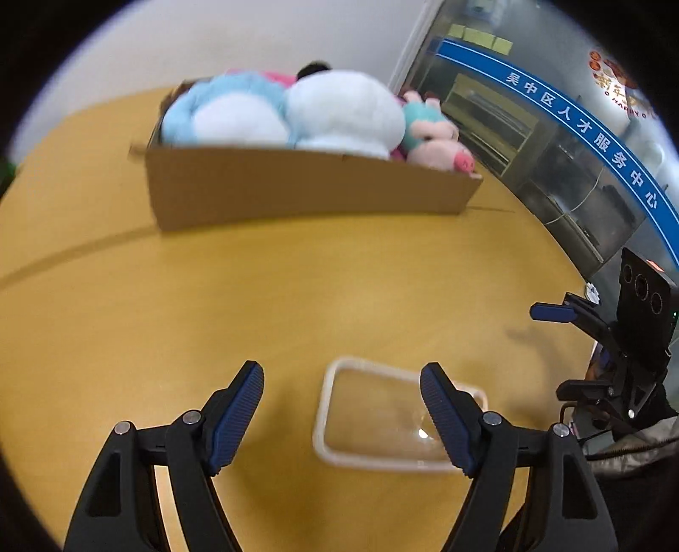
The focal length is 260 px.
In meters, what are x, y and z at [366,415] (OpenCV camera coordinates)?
(0.018, 0.088, 0.175)

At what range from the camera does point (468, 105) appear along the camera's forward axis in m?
0.742

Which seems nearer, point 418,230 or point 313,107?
point 313,107

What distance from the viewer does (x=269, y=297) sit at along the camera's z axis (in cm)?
20.8

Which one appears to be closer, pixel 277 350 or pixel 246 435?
pixel 246 435

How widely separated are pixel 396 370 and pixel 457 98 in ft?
3.642

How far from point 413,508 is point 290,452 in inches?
4.04

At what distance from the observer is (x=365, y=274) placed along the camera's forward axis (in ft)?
0.836

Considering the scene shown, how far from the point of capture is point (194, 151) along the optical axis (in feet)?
0.491

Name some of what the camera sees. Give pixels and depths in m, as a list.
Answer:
- large white plush [343,112]: 0.237 m
- smooth yellow wooden table [169,297]: 0.177 m
- teal-and-pink pig plush [433,136]: 0.318 m
- light-blue plush [220,110]: 0.186 m
- corrugated cardboard box [305,187]: 0.237 m

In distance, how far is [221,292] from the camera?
196 mm

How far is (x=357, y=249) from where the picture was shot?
10.68 inches

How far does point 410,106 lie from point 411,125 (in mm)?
47

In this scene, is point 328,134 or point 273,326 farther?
point 328,134

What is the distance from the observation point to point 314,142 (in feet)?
0.847

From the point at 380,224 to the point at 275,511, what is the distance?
30.7cm

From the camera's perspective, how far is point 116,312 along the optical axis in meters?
0.152

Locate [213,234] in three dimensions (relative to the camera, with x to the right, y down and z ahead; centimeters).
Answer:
(-12.2, -5.6, 22.5)
